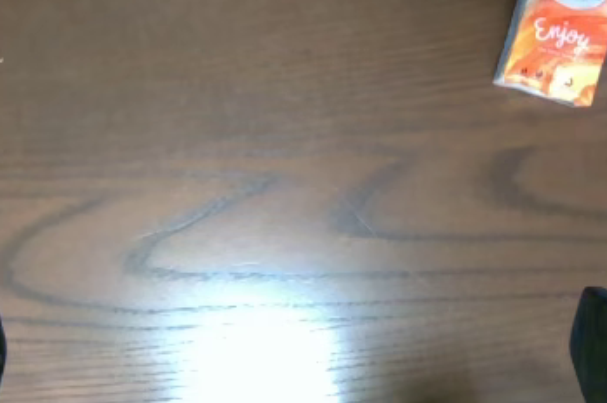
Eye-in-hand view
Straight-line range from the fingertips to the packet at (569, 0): 11.5in.
